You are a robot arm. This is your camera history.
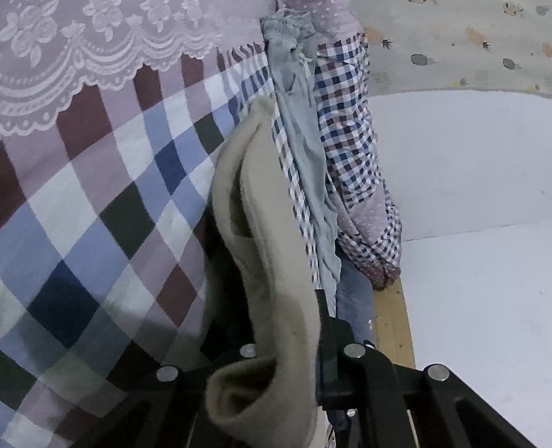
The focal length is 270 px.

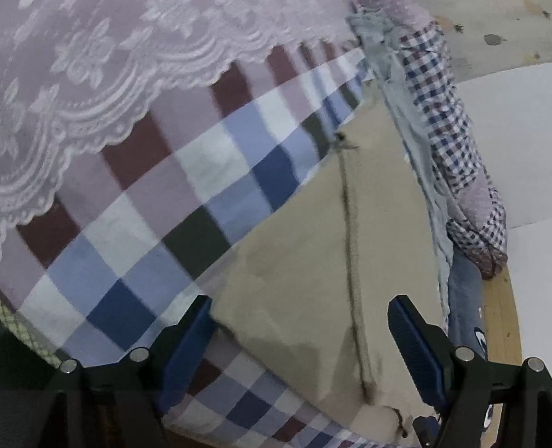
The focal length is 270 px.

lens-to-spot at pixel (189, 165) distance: 10.1 centimeters
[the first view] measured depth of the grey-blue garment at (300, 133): 53.8 centimeters
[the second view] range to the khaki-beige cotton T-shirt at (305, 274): 14.6 centimeters
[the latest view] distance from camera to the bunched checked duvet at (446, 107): 73.5 centimeters
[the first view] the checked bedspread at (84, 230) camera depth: 8.5 centimeters
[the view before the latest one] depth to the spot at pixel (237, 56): 26.8 centimeters
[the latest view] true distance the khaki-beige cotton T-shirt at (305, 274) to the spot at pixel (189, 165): 8.4 centimeters
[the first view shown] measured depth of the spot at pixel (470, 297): 131.0 centimeters
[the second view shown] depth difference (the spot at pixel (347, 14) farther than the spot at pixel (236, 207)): 32.0 centimeters
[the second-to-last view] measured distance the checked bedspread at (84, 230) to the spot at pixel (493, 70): 171.6 centimeters
